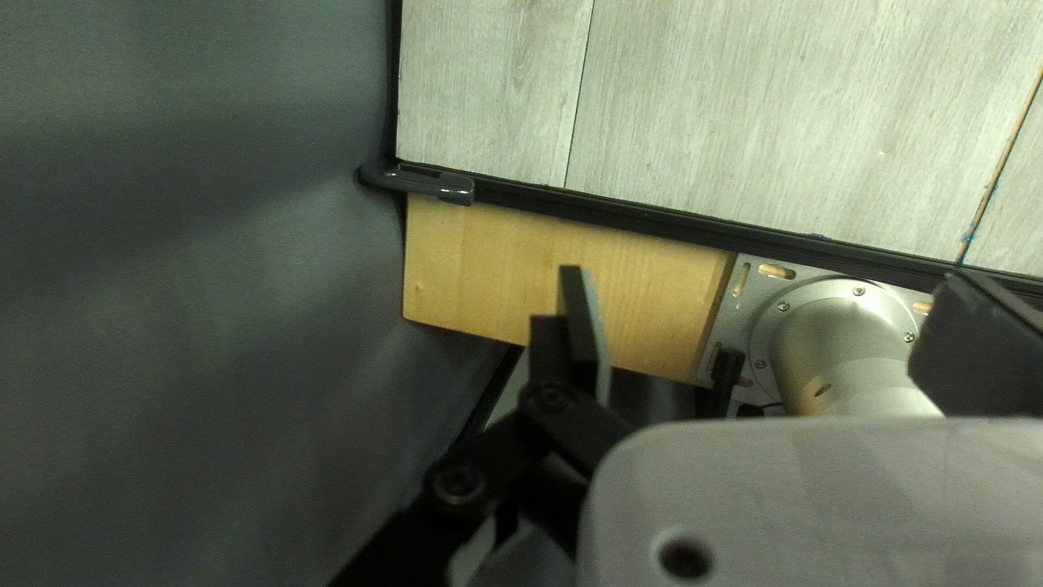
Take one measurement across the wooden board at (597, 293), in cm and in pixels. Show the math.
Real span ≈ 29.0 cm
Edges: (405, 253), (711, 318)
Span in pixels = sqrt((711 - 405)^2 + (318 - 253)^2) = 313 px
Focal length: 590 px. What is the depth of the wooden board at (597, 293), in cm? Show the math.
Depth = focal length * real span / span in pixels = 590 * 29.0 / 313 = 54.7 cm
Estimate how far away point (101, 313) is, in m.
0.305
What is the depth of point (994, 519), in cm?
6.8
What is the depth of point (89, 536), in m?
0.318
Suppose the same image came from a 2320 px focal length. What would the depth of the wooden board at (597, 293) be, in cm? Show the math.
Depth = focal length * real span / span in pixels = 2320 * 29.0 / 313 = 215.0 cm
